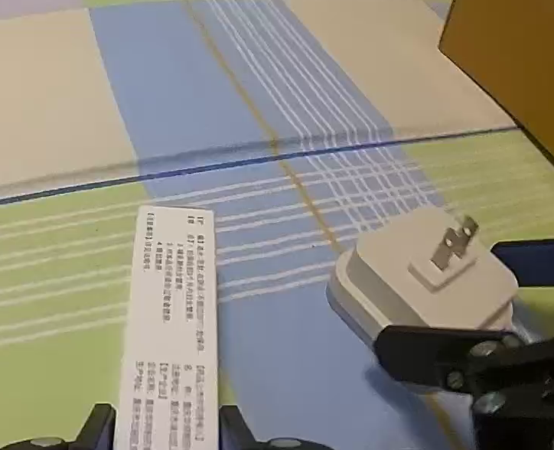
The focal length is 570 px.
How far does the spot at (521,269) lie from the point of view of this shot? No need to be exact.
The estimated depth of the spot at (521,269) from the camera is 216 mm.

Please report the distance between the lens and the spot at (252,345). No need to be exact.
From the lens, the spot at (252,345) is about 205 mm away.

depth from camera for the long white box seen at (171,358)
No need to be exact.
The camera sees the long white box seen at (171,358) at a depth of 143 mm.

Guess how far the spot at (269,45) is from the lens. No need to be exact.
The depth of the spot at (269,45) is 360 mm.

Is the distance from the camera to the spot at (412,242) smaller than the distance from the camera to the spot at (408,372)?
nope

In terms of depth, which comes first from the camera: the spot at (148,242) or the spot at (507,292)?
The spot at (148,242) and the spot at (507,292) differ in depth, and the closer of them is the spot at (148,242).

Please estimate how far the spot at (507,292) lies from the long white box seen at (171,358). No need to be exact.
The straight-line distance between the spot at (507,292) and the long white box seen at (171,358) is 130 mm.

